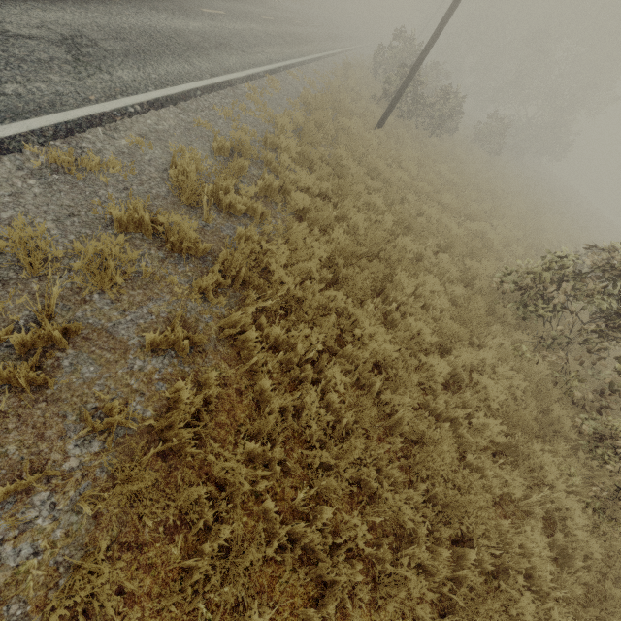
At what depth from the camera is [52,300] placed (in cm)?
294

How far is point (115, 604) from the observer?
224cm

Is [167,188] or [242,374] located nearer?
[242,374]

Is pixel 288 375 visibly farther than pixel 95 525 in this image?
Yes

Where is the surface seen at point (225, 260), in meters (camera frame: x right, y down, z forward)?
(-1.21, -0.71, 4.43)

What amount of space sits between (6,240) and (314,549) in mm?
4500

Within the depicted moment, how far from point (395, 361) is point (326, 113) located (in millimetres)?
9027

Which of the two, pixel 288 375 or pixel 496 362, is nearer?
pixel 288 375

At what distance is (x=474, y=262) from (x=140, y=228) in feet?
25.1

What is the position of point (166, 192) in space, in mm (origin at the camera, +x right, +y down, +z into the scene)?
(-2348, -1921, 5059)

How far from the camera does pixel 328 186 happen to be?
7.52 metres

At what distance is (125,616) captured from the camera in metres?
2.23

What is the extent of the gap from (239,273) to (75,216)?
2149 mm

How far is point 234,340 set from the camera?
405 centimetres

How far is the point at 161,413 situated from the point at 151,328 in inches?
38.6

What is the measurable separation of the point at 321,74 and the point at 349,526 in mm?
20332

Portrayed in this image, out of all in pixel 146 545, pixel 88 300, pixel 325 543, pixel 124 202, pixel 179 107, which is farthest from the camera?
pixel 179 107

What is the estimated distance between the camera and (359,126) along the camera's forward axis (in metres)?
11.9

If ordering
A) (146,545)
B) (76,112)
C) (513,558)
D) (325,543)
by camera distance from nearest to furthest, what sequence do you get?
(146,545) < (325,543) < (513,558) < (76,112)

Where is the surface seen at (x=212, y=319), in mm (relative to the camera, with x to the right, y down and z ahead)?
(-1256, 119, 4000)

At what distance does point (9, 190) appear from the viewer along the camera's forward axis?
3.78 m

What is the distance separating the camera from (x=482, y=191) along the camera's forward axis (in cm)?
1576

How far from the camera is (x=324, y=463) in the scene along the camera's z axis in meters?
3.48
